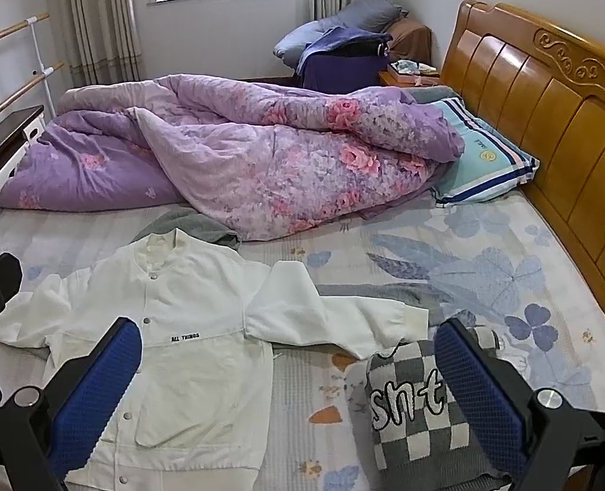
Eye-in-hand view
**Question:** Would you say the surface at x=151, y=59 or the folded checked sweater is farther from the camera?
**Answer:** The surface at x=151, y=59.

**Question:** What distance is the surface at x=355, y=186 from the camera at?
**Answer:** 979 millimeters.

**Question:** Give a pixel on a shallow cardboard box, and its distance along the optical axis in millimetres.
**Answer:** Not in this picture.

**Question:** Estimate the true distance between the surface at x=222, y=269 and the surface at x=553, y=124.
**Answer:** 1113 millimeters.

